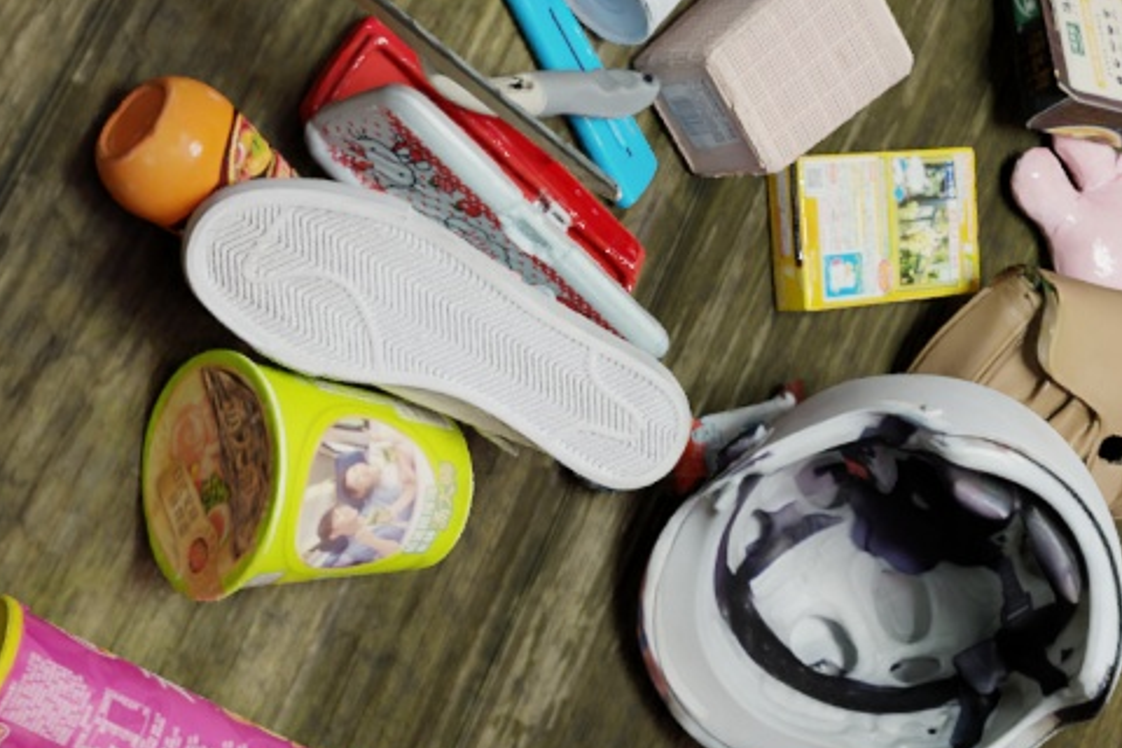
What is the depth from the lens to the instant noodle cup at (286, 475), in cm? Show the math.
Edge pixels: (139, 475), (473, 475)
Real span across the line of sight ≈ 15.4 cm
Span in the image = 473 − 139 = 334 px
Focal length ≈ 2140 px
Depth = focal length × real span ÷ span in the image = 2140 × 15.4 ÷ 334 = 98.7 cm
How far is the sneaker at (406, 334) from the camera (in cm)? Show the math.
Edge pixels: (185, 229), (691, 421)
Real span across the line of sight ≈ 24.8 cm
Span in the image = √((691 − 185)² + (421 − 229)²) = 541 px
Depth = focal length × real span ÷ span in the image = 2140 × 24.8 ÷ 541 = 98.1 cm
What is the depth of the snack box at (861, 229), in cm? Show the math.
Edge pixels: (770, 226), (978, 226)
Real span across the line of sight ≈ 12.0 cm
Span in the image = 978 − 770 = 208 px
Depth = focal length × real span ÷ span in the image = 2140 × 12.0 ÷ 208 = 123.5 cm
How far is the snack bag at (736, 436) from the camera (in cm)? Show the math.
Edge pixels: (668, 479), (802, 383)
Real span across the line of sight ≈ 9.1 cm
Span in the image = √((802 − 668)² + (479 − 383)²) = 165 px
Depth = focal length × real span ÷ span in the image = 2140 × 9.1 ÷ 165 = 118.0 cm
